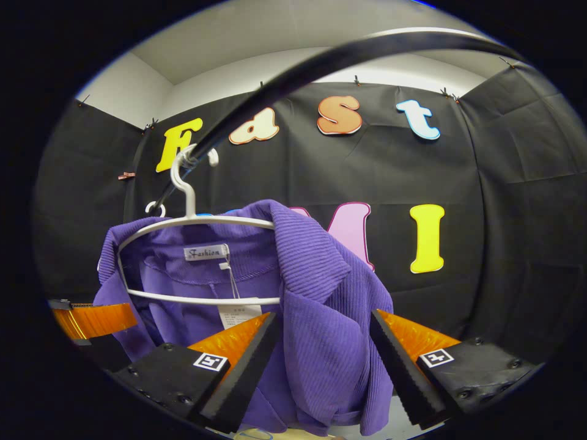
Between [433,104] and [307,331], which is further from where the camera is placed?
[433,104]

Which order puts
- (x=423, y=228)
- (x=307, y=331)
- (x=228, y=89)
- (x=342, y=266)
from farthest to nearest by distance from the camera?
(x=228, y=89) → (x=423, y=228) → (x=342, y=266) → (x=307, y=331)

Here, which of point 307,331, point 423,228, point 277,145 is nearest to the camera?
point 307,331

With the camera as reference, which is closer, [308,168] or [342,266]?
[342,266]

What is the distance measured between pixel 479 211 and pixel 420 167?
1.195 feet

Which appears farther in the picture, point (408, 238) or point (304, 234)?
point (408, 238)

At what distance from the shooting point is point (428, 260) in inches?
22.51

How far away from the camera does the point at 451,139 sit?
1.983 feet

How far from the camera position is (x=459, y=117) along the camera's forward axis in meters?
0.611

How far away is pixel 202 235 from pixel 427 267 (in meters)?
0.714

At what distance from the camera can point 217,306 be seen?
184 millimetres

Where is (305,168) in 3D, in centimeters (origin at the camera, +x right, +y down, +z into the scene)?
(3.9, -20.8, 67.2)

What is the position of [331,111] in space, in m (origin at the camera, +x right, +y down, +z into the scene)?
(0.139, -0.511, 0.684)

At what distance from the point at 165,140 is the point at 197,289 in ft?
3.347

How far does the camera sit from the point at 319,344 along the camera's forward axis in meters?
0.116

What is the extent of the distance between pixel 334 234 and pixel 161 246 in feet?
1.716

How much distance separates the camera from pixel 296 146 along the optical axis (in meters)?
0.687

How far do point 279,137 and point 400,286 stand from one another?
779 mm

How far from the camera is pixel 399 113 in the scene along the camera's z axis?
64.5 centimetres

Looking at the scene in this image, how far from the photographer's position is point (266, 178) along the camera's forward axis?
690 mm

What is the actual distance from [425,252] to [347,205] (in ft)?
1.157

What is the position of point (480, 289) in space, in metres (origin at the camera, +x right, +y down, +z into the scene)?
(0.811, 0.354, 0.507)

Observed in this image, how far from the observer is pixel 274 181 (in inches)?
26.93
